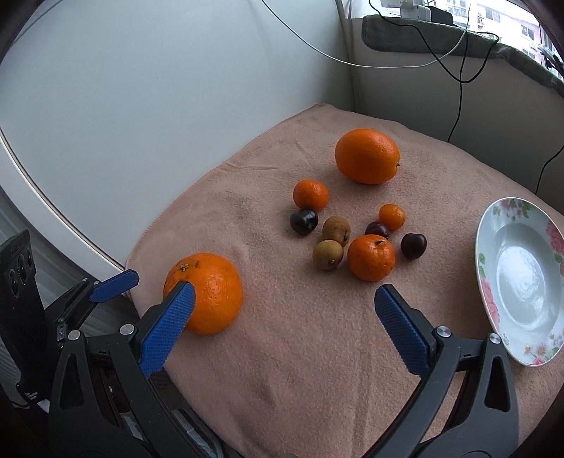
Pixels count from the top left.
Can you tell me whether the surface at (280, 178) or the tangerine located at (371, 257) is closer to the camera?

tangerine located at (371, 257)

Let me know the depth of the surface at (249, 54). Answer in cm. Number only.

25.3

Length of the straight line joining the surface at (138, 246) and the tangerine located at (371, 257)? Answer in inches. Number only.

12.0

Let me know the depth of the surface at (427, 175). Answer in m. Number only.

0.230

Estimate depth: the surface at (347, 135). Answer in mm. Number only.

226

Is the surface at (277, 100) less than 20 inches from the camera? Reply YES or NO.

YES

